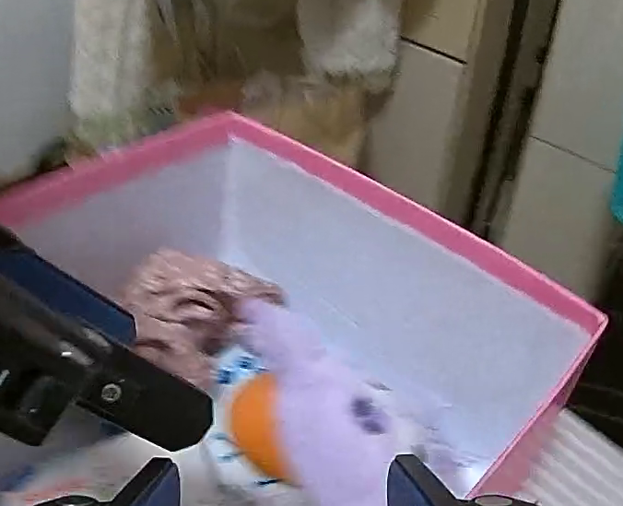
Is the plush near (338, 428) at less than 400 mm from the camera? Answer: yes
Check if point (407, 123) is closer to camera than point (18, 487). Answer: no
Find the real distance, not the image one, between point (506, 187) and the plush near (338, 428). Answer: ~914 mm
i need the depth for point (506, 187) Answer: ~1063 mm
